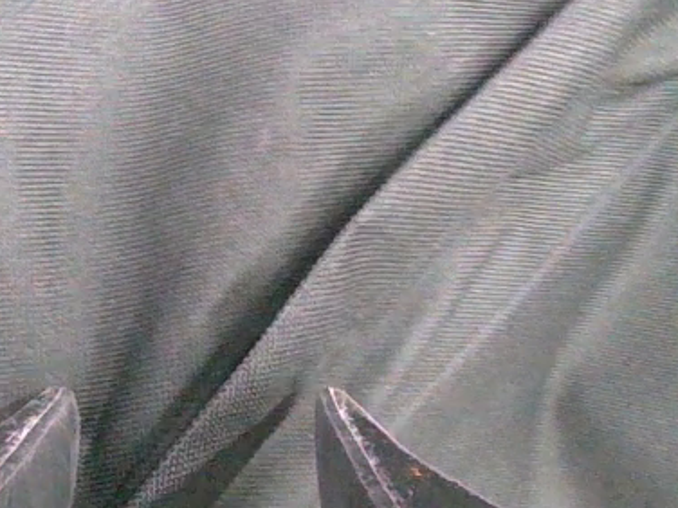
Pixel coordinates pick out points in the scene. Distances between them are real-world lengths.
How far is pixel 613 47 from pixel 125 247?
112mm

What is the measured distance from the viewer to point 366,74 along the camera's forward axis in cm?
15.9

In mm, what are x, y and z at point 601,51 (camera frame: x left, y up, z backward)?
(-54, 42, -175)

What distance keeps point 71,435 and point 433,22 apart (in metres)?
0.108

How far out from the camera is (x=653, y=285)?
22.5 centimetres

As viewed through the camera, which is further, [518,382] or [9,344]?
[518,382]

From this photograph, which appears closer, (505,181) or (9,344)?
(9,344)

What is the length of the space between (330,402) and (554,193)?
92 millimetres

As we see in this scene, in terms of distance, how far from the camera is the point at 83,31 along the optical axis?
140 millimetres

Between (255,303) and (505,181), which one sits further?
(505,181)

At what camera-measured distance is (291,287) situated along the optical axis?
149 mm

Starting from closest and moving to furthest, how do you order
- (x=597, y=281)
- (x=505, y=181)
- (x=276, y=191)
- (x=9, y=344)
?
(x=9, y=344)
(x=276, y=191)
(x=505, y=181)
(x=597, y=281)

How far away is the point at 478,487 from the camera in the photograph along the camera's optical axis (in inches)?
8.11

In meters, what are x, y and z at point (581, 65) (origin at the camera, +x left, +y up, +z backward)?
(-0.049, 0.039, -0.173)

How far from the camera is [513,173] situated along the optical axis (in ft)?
0.585

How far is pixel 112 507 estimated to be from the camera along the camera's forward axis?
5.53 inches

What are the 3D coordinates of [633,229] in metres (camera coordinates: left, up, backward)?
(-0.077, 0.006, -0.220)

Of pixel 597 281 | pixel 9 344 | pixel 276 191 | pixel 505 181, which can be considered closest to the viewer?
pixel 9 344

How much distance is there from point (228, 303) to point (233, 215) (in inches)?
0.65

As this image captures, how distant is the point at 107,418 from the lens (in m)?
0.138

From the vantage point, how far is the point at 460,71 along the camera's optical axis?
165mm

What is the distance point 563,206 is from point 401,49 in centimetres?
6.5

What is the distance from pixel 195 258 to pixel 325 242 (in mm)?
26
